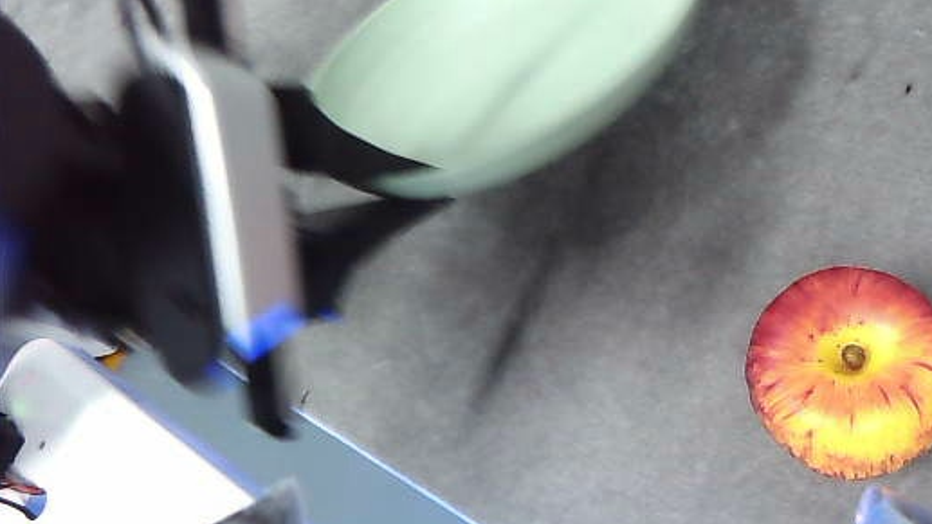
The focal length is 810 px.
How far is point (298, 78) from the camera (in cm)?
51.8
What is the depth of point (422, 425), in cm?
40.2
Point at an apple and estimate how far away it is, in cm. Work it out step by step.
Pixel: (851, 361)
Edge pixels: (778, 295), (930, 447)
Size in pixels = √((930 − 778)² + (447 − 295)²) = 215 px
Physical size ≈ 7.0 cm
Distance = focal length × physical size ÷ size in pixels = 810 × 7.0 ÷ 215 = 26.4 cm
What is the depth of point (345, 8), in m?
0.521
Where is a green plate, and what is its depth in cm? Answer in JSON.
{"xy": [520, 49], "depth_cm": 36.3}
